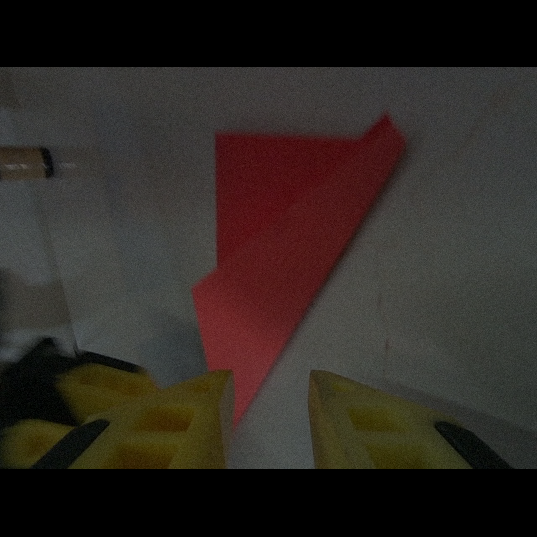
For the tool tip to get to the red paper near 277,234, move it 0.1 inches right, 1.0 inches up and 2.2 inches forward.
